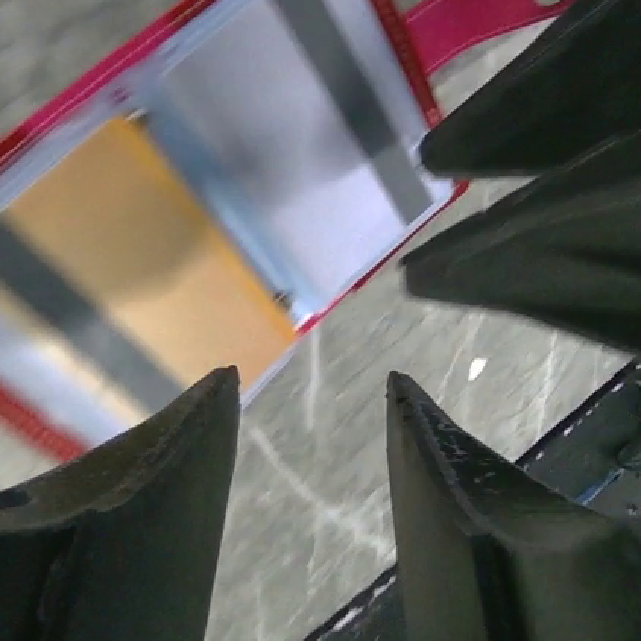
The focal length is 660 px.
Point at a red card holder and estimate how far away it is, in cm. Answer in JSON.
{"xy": [128, 257], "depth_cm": 16.7}
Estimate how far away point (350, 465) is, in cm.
26.3
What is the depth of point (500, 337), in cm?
28.2
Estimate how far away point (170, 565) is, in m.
0.087
